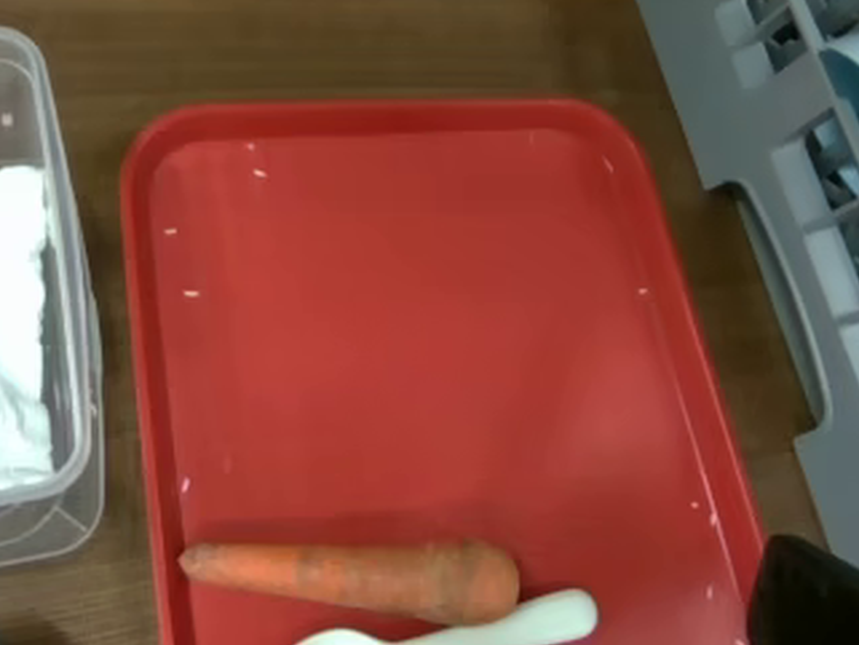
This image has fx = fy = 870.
If a plan requires the carrot to be left of the gripper in the camera view, is that requirement met?
A. no
B. yes
Answer: A
Suppose the picture is rotated 180 degrees. Which side of the gripper would the carrot then be on, left or right?
A. right
B. left
Answer: B
